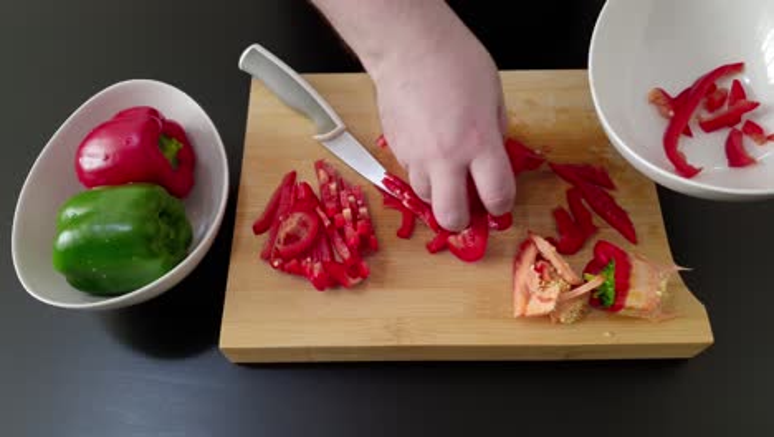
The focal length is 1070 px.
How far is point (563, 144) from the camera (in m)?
0.86
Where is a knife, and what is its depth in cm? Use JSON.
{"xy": [311, 110], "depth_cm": 86.0}
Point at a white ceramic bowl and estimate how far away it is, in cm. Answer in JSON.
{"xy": [66, 184], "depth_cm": 84.4}
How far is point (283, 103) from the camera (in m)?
0.88
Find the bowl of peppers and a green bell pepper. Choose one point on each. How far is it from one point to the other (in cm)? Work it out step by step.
Bowl of peppers: pixel (121, 199), depth ≈ 78.4 cm
Green bell pepper: pixel (119, 237), depth ≈ 77.2 cm
Difference in the image plane ≈ 2.8 cm
Depth difference = 78.4 - 77.2 = 1.2 cm
Total distance = √(difference in the image plane² + depth difference²) = √(2.8² + 1.2²) = 3.0 cm
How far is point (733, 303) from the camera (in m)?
0.82
